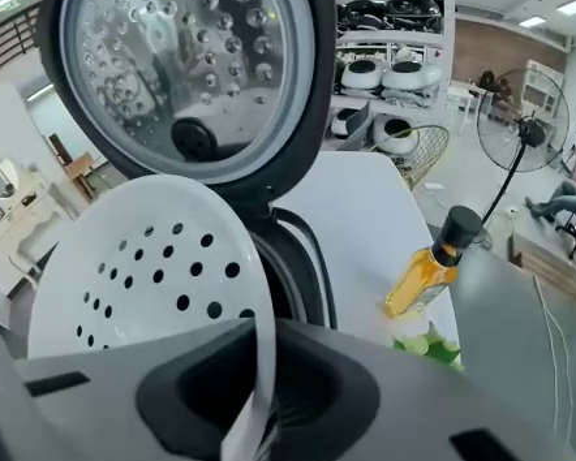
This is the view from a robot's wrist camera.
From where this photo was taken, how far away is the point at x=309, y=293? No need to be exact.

Looks like 15 cm.

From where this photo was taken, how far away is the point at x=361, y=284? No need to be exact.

Looks like 34 cm.

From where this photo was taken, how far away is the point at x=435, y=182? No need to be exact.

Looks like 202 cm.

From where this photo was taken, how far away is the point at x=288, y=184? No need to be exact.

Looks like 16 cm.

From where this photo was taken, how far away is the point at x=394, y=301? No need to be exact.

Looks like 28 cm.

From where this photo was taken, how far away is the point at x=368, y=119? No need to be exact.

Looks like 73 cm.

